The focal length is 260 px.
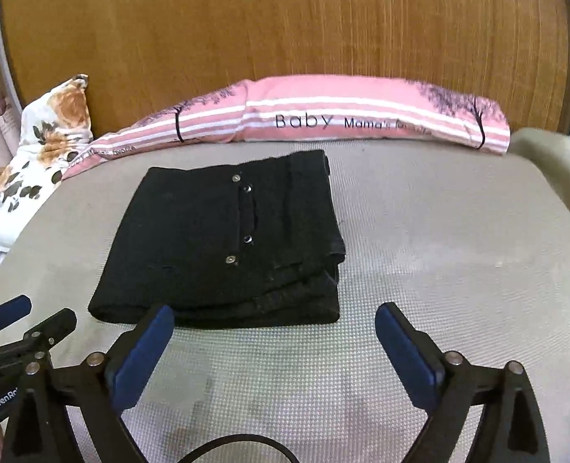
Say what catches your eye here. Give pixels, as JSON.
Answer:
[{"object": "black cable", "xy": [245, 438]}]

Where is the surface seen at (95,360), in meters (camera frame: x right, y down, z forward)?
(-0.063, 0.043, 0.060)

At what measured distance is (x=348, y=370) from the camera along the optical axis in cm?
17.8

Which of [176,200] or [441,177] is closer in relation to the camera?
[176,200]

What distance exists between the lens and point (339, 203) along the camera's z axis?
0.311m

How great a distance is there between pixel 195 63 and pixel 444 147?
1.899ft

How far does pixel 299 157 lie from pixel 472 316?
0.802 feet

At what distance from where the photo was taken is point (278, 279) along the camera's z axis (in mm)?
195

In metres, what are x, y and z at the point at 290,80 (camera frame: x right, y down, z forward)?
(0.012, -0.270, 0.403)

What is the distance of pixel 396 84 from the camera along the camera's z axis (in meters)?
0.388

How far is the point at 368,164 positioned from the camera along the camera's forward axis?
1.200 ft

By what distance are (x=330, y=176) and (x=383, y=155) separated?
0.361 feet

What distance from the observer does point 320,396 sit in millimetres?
166

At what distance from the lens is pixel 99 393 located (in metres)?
0.048

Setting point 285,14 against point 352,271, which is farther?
point 285,14

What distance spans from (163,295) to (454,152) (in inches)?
19.85

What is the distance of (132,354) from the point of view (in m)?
0.070

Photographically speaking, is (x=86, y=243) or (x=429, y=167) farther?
(x=429, y=167)
